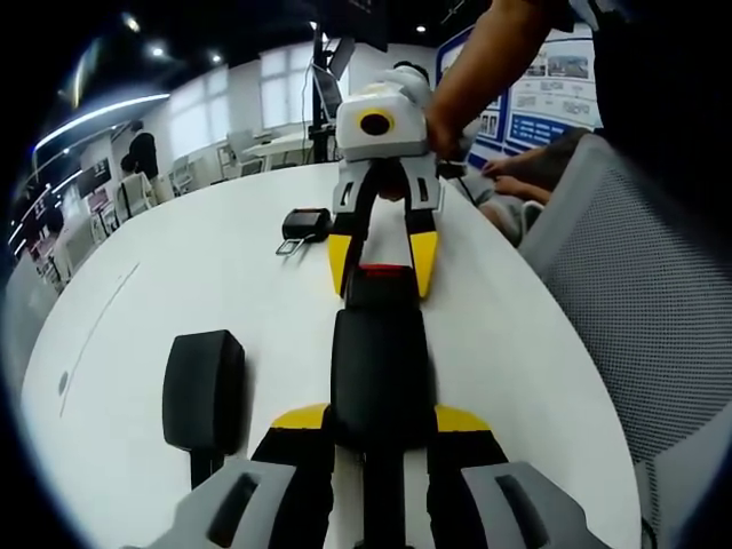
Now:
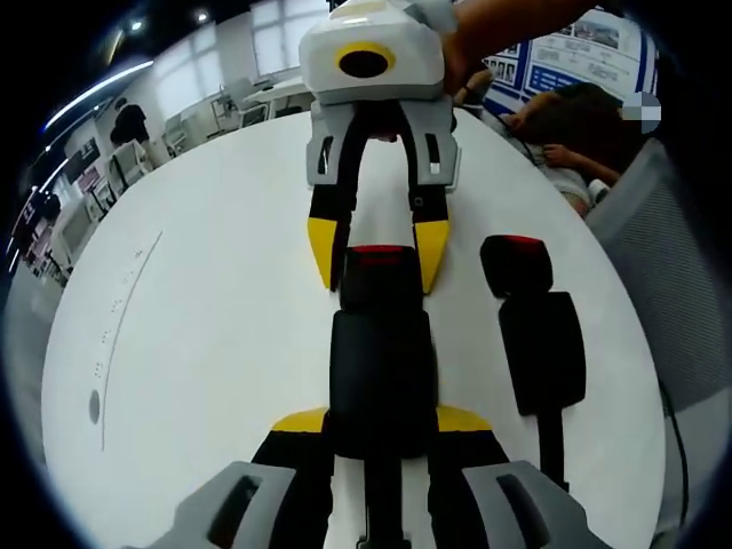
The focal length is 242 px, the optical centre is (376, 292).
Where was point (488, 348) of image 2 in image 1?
[324, 372]
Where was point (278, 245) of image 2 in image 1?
[202, 278]
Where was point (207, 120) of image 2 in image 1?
[212, 167]
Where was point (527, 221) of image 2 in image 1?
hidden
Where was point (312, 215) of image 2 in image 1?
moved
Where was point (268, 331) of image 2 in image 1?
[172, 337]
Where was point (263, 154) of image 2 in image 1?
[227, 206]
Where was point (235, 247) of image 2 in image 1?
[176, 278]
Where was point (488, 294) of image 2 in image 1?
hidden
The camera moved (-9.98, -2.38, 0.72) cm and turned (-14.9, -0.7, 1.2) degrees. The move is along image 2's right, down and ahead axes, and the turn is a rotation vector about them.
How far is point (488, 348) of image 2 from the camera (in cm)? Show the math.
Same point in image 1: (324, 372)
Lens distortion: too large to triangulate
Depth by eye ≈ 13.9 cm
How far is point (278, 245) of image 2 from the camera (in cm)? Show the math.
Same point in image 1: (202, 278)
Lens distortion: too large to triangulate
Depth by eye ≈ 19.5 cm
